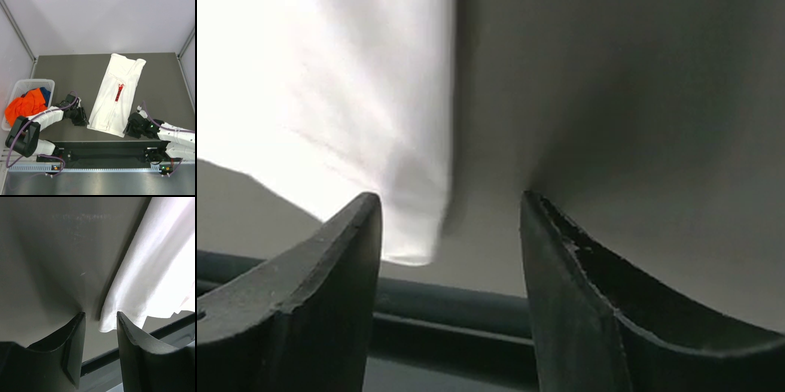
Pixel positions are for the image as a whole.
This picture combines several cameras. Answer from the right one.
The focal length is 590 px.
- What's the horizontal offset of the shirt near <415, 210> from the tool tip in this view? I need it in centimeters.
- 1.1 centimeters left
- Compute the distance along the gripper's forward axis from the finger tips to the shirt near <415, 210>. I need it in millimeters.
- about 8 millimeters
